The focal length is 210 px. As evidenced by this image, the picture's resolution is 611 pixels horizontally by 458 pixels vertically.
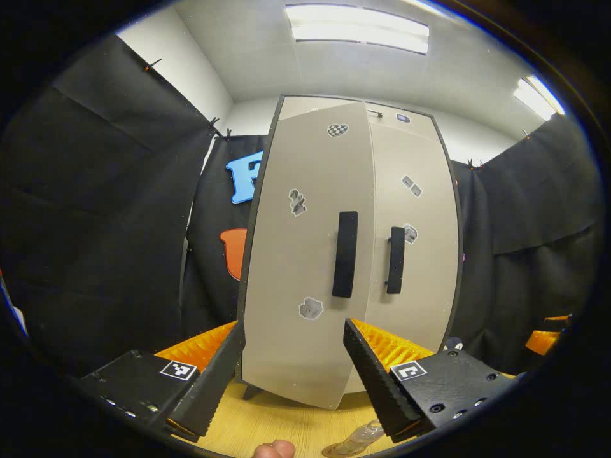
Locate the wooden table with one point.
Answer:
(272, 426)

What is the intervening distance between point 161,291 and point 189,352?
84.6cm

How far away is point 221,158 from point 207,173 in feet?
0.477

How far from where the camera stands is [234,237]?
3.032 ft

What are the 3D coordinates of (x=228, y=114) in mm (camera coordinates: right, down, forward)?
(-974, -1706, 2115)

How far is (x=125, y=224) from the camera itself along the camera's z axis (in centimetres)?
54.4

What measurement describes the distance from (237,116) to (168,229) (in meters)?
2.112

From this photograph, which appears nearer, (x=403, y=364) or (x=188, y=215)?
(x=403, y=364)

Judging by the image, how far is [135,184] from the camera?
57.9 centimetres

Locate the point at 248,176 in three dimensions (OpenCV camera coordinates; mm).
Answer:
(-306, -325, 1039)

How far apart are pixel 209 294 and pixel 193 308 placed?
123mm

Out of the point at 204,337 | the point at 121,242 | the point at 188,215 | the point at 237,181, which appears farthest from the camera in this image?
the point at 237,181

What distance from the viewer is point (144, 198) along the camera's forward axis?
0.631 metres

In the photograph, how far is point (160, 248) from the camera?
710mm

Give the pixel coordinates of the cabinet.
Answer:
(348, 254)

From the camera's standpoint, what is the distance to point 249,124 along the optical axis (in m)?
2.042

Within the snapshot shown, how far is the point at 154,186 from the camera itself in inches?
26.60

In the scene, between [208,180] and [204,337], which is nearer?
[204,337]

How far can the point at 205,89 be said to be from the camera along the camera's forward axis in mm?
1542

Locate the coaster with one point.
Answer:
[335, 451]

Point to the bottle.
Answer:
[358, 437]
